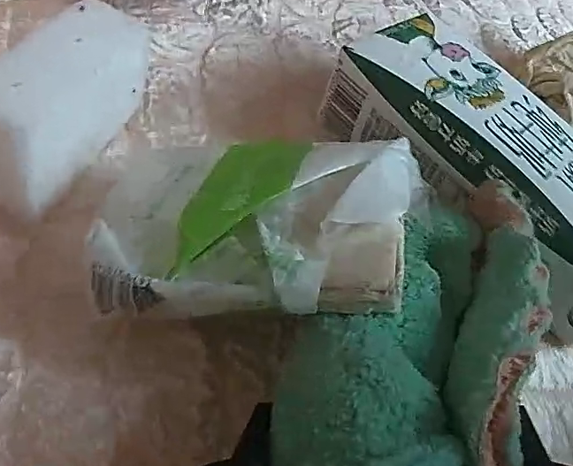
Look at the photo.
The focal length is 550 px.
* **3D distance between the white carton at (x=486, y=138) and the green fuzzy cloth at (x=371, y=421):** 9.5 cm.
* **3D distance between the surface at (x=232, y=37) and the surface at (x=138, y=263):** 12.8 cm.
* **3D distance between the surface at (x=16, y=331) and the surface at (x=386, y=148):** 10.8 cm.
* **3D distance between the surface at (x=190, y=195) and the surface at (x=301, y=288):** 3.5 cm.
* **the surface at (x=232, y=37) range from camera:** 21.2 cm.
